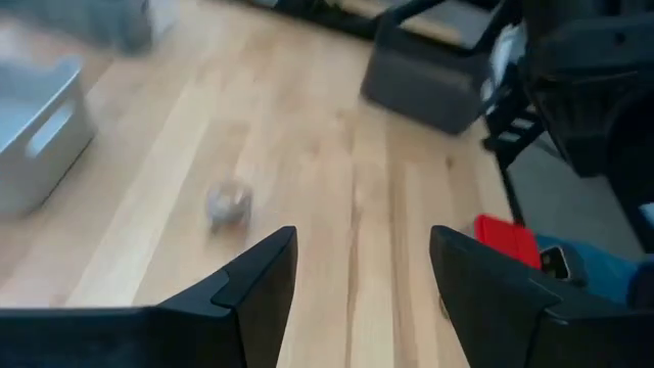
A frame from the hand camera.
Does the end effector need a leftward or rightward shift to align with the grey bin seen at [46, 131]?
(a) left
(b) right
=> a
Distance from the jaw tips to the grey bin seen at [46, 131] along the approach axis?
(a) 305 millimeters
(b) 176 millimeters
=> b
